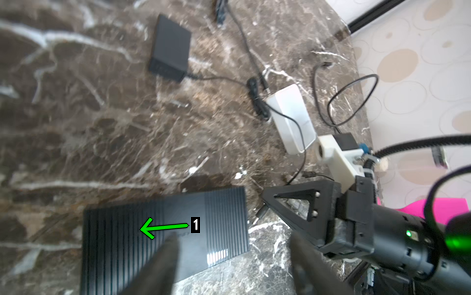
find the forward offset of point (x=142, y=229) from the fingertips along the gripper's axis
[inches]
Roughly 1.0 inches ahead of the tips.

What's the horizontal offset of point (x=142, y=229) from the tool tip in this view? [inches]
For point (x=142, y=229): 2.7 inches left.

